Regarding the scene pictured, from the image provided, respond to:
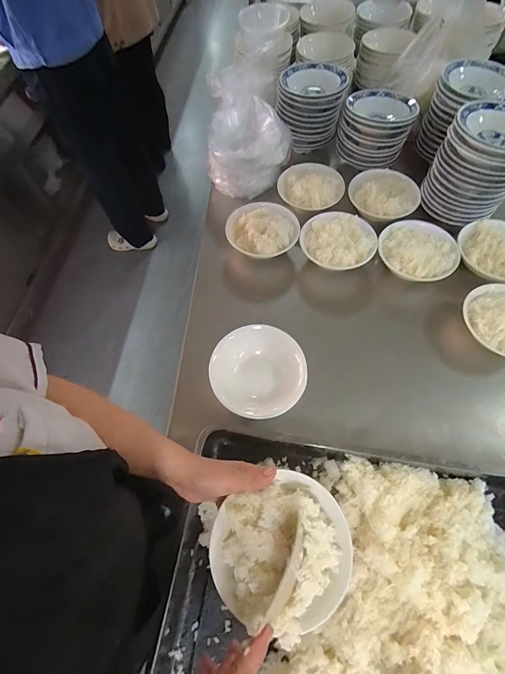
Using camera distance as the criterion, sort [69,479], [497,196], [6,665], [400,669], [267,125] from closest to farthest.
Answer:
[6,665] < [69,479] < [400,669] < [497,196] < [267,125]

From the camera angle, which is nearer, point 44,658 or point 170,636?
point 44,658

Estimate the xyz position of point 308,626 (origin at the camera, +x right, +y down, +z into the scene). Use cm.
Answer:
(6.4, 32.6, 37.1)

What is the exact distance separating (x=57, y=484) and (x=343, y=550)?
0.34 metres

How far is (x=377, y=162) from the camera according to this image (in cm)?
92.4

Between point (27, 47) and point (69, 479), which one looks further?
point (27, 47)

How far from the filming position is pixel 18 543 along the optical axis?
0.22 meters

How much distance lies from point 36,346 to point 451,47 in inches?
45.31

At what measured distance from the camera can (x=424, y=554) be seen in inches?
18.28

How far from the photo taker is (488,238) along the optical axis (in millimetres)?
744

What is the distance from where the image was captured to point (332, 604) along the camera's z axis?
1.253 feet

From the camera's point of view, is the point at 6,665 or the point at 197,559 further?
the point at 197,559

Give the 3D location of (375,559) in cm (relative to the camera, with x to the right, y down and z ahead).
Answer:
(17.3, 31.2, 46.2)

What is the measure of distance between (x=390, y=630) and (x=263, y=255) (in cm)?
68.9

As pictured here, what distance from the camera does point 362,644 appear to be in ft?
1.41

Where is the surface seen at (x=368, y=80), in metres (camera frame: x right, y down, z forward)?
(0.402, -0.891, 1.144)

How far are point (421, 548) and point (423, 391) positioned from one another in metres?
0.29

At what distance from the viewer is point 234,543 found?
407 millimetres

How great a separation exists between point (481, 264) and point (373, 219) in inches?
10.21

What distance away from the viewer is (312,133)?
0.95 metres

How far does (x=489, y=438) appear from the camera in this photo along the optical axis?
619 millimetres

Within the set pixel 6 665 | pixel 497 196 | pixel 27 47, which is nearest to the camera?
pixel 6 665

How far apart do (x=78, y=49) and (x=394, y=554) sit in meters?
2.28
